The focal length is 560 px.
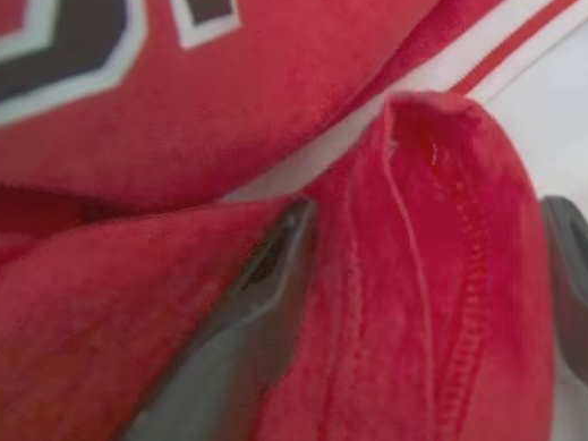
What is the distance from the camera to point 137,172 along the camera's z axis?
97 millimetres

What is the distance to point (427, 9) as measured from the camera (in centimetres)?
11.9

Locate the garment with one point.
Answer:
[148, 50]

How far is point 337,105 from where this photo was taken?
0.117 metres

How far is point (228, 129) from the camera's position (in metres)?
0.106

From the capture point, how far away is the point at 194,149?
10.2 cm

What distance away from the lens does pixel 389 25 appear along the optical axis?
0.116 metres

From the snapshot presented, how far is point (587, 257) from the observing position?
77mm

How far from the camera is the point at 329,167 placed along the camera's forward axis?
0.387ft
